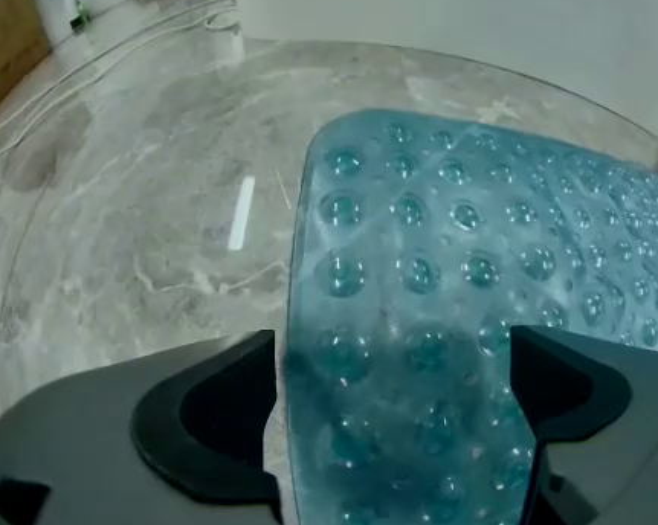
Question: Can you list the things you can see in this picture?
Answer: I can see a translucent blue mat with round bumps, two grey and black gripper fingers, a shiny marbled surface, a pale cable and a white area behind.

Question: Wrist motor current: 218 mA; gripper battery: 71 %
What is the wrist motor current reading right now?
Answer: The wrist motor current reads 218 mA.

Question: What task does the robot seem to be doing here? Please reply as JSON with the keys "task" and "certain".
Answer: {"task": "possibly picking up or handling a translucent blue sheet covered in round bumps", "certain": false}

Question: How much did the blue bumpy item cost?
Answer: I can't tell its price from a photo.

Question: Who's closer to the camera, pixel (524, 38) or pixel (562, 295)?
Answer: pixel (562, 295)

